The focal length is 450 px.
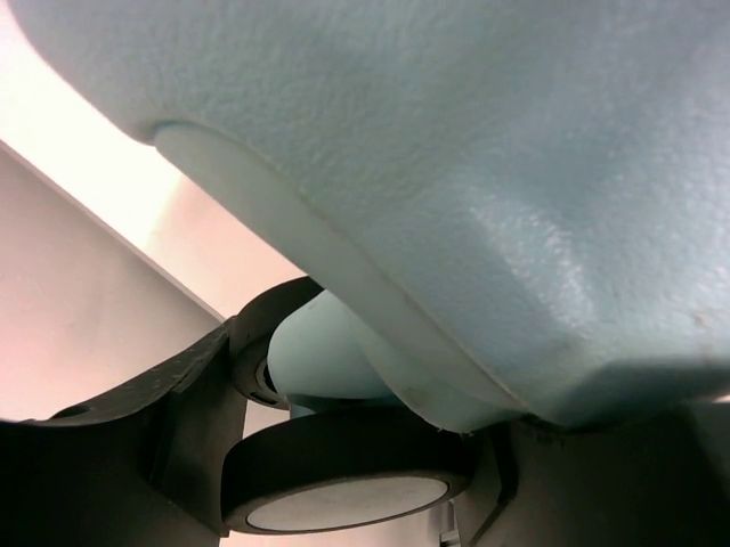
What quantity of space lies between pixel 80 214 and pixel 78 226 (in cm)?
1.1

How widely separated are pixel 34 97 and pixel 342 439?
12.96 inches

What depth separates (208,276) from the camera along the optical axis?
349 millimetres

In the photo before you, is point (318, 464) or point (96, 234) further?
point (96, 234)

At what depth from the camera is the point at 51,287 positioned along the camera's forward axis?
36.7 centimetres

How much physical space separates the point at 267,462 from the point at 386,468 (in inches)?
0.92

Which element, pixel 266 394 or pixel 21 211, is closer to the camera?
pixel 266 394

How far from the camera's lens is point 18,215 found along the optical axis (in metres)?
0.372

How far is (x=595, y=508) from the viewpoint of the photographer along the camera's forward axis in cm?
3.4

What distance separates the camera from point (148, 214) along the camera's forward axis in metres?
0.327

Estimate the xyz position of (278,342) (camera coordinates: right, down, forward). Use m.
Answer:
(-0.019, 0.014, 0.094)

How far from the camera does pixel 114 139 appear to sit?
298 mm

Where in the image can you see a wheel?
(343, 484)

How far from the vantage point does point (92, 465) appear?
45 mm

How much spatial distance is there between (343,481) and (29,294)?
37.7cm

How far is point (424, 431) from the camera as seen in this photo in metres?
0.089

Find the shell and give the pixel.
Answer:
(456, 171)

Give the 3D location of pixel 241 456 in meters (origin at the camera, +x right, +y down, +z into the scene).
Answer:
(-0.025, 0.035, 0.086)

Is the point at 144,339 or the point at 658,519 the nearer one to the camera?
the point at 658,519
